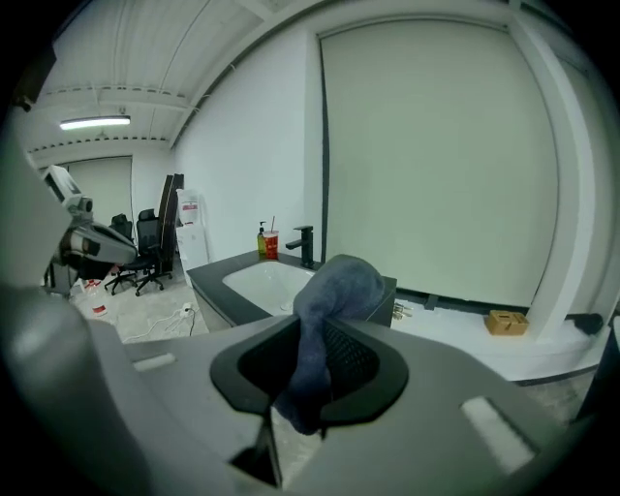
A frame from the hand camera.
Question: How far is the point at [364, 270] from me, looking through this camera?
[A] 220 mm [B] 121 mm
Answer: [B] 121 mm

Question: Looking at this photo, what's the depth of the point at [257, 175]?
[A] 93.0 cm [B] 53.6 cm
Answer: [A] 93.0 cm

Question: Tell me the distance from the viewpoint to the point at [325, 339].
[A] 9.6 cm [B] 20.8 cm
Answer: [A] 9.6 cm

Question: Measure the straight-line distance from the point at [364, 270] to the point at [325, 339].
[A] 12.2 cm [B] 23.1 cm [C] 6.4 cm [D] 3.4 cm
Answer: [C] 6.4 cm

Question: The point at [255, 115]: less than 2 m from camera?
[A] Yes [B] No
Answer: [A] Yes

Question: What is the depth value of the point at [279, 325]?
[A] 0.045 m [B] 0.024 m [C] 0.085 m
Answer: [C] 0.085 m

